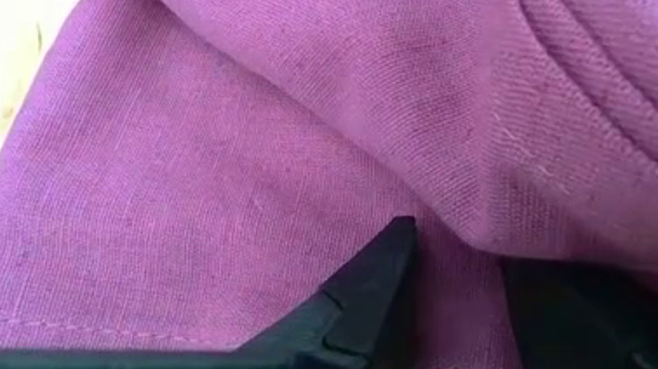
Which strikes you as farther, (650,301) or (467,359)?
(467,359)

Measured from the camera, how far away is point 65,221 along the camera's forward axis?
0.118 metres

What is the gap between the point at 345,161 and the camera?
111 mm

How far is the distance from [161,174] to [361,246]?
0.144 feet

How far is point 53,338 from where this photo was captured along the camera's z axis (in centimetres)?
11.3

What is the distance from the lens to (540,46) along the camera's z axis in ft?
0.251

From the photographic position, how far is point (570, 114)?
0.241 ft

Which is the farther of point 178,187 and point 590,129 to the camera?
point 178,187

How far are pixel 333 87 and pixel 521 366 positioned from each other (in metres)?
0.060

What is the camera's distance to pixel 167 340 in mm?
110

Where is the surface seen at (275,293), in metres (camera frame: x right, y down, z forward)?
(-0.009, 0.020, 0.108)

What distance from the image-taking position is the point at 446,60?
0.097 m

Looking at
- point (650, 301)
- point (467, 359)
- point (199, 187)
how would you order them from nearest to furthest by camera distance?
point (650, 301) → point (467, 359) → point (199, 187)

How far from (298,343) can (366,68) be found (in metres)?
0.057

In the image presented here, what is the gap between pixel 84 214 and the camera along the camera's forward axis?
0.118m

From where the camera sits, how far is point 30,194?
120 mm

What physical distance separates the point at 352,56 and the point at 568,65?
0.140ft

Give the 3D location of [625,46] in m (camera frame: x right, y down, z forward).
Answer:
(0.039, -0.018, 0.069)

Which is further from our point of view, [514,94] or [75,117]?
[75,117]

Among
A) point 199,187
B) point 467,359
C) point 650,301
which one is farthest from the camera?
point 199,187

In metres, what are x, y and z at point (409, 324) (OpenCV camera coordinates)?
(0.013, 0.022, 0.089)

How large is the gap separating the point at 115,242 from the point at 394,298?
0.210ft

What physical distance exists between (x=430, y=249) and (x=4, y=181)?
86 millimetres
